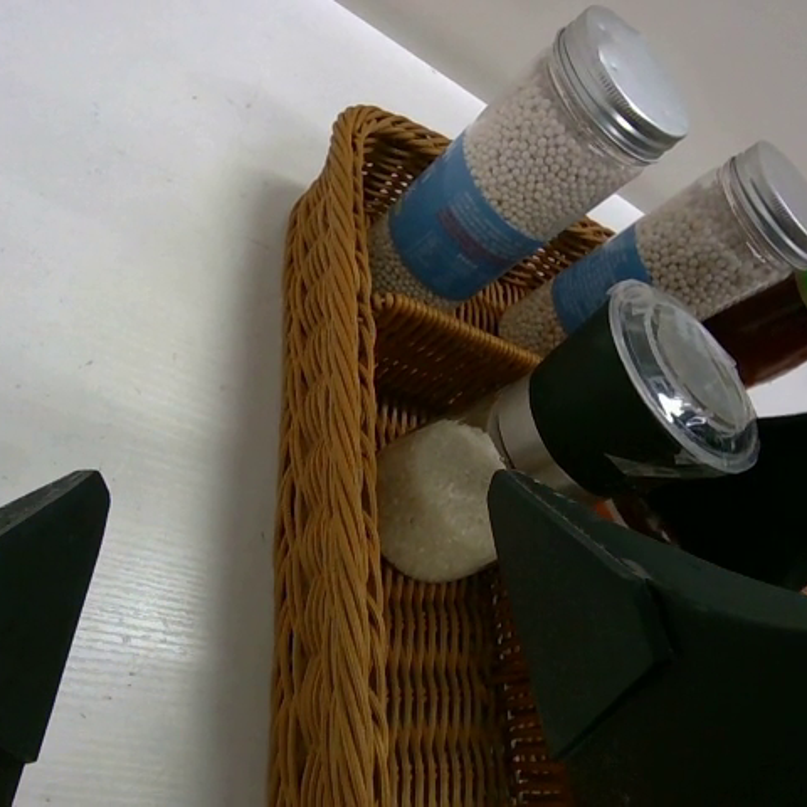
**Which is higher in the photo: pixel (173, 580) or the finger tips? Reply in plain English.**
In the photo, the finger tips appear higher than pixel (173, 580).

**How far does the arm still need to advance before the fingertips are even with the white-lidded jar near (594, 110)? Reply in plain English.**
Along the tool axis, the white-lidded jar near (594, 110) sits beyond the tool tip by 13.9 cm.

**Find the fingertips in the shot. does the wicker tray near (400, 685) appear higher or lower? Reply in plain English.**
The wicker tray near (400, 685) is lower in the shot.

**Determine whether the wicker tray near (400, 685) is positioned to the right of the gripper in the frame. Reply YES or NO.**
YES

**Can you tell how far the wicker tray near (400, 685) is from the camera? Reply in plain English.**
The wicker tray near (400, 685) lies at roughly 24.7 cm from the camera.

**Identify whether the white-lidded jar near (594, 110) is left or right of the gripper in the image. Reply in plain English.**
In the photo, the white-lidded jar near (594, 110) is found to the right of the gripper.

